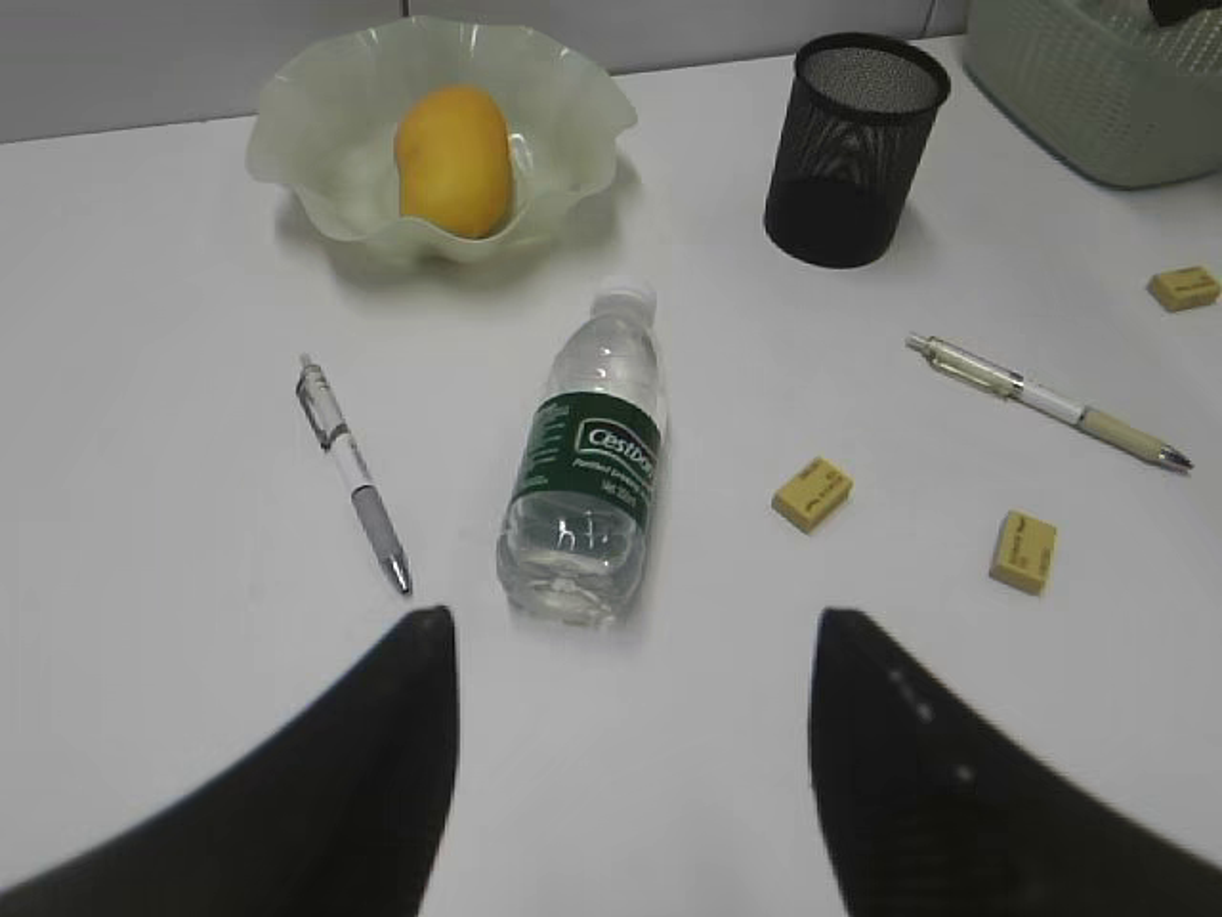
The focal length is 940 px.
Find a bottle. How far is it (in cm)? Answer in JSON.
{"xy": [569, 549], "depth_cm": 35.8}
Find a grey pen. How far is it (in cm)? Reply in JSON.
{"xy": [316, 396], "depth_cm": 45.7}
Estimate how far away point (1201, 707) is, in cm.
37.5
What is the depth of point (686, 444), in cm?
45.2
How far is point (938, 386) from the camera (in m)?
0.484
